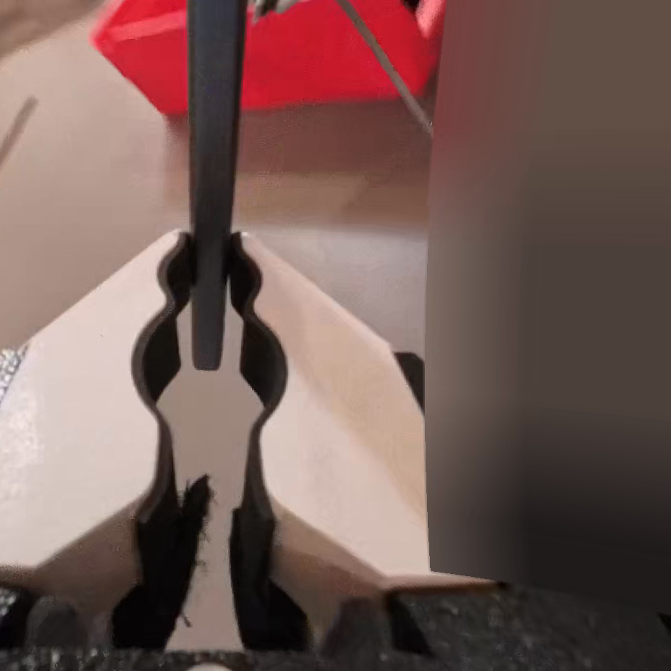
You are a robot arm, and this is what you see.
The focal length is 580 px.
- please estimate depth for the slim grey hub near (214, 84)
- The camera is 0.091 m from the slim grey hub near (214, 84).
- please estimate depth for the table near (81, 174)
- The camera is 0.555 m from the table near (81, 174).
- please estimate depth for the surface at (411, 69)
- The camera is 0.408 m from the surface at (411, 69).
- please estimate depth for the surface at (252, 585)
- The camera is 0.302 m from the surface at (252, 585).
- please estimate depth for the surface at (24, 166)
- The camera is 0.611 m from the surface at (24, 166).
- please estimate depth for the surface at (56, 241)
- The camera is 0.513 m from the surface at (56, 241).
